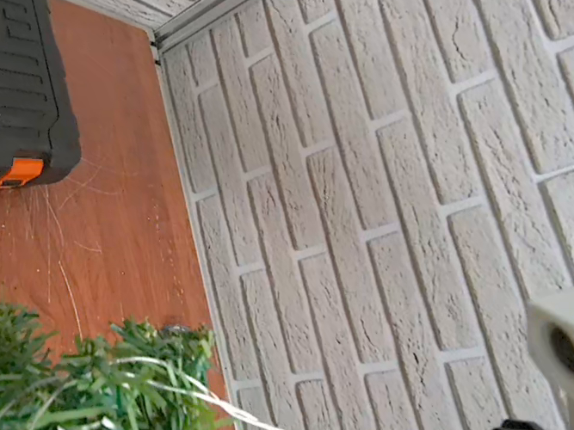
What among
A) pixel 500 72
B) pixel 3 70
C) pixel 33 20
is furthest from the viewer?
pixel 500 72

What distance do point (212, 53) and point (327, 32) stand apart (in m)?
0.173

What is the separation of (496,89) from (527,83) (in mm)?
28

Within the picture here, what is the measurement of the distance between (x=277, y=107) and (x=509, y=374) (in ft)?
1.279

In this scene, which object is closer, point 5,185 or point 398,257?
point 5,185

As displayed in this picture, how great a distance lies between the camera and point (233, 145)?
0.851 metres

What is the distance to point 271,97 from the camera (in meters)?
0.827

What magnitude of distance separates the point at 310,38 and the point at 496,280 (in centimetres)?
34.6

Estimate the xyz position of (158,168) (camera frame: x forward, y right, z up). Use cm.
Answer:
(75.3, -16.9, 5.6)

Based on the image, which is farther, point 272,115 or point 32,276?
point 272,115

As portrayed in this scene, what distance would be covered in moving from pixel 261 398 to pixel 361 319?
0.580 feet

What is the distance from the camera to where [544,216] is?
69.4 cm

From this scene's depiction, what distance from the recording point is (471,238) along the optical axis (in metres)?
0.723

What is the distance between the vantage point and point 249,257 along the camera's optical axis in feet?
2.753

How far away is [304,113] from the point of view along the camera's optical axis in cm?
80.7

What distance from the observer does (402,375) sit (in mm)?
752

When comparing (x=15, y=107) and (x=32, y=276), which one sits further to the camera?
(x=32, y=276)

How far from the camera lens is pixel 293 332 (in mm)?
810

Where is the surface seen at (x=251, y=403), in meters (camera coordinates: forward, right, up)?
(0.835, -0.055, -0.245)

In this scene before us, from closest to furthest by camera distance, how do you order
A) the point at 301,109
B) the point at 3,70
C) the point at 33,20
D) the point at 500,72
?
the point at 3,70 → the point at 33,20 → the point at 500,72 → the point at 301,109

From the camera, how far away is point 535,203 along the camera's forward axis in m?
0.696

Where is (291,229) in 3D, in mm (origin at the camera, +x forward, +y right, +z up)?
(813, -2, -18)

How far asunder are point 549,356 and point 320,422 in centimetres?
54.3
